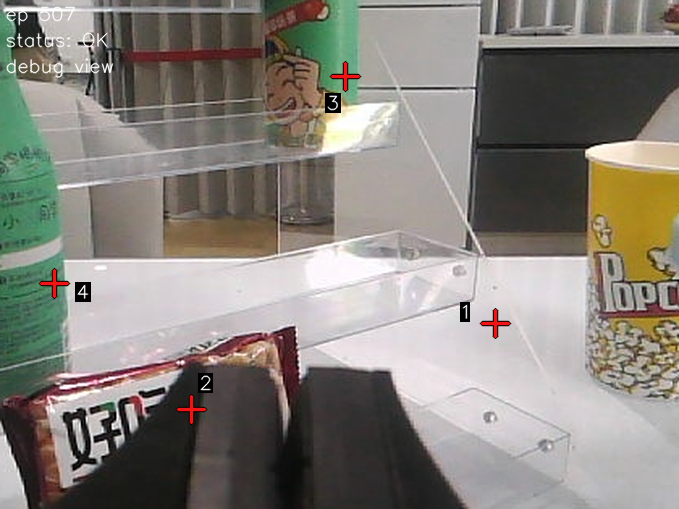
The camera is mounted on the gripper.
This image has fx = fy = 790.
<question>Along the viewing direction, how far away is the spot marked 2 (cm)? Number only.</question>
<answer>9.8</answer>
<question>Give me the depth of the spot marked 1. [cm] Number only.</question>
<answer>75.7</answer>
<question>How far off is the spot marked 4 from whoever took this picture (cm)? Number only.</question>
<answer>36.0</answer>
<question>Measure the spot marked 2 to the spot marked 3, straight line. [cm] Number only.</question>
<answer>44.6</answer>
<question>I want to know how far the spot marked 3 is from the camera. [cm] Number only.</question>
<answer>52.3</answer>
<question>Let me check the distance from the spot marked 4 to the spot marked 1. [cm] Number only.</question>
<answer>48.8</answer>
